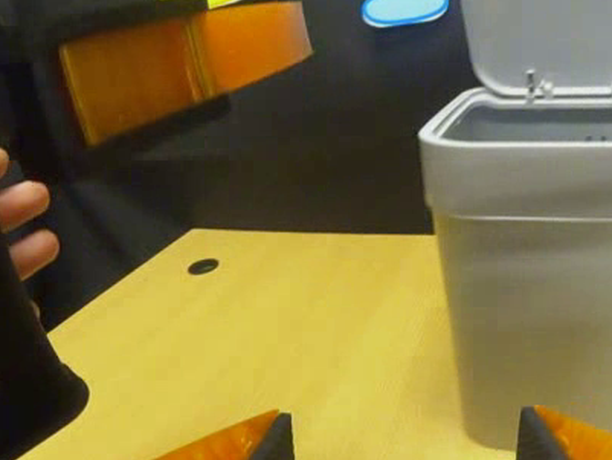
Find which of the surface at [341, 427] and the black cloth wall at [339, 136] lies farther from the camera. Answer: The black cloth wall at [339, 136], by depth.
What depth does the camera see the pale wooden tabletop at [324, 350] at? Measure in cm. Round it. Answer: The pale wooden tabletop at [324, 350] sits about 51 cm away.
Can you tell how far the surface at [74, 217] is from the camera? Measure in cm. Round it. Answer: 93 cm or so.
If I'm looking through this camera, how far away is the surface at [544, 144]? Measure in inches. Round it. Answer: Close to 9 in.
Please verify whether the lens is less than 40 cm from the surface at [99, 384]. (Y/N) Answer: N
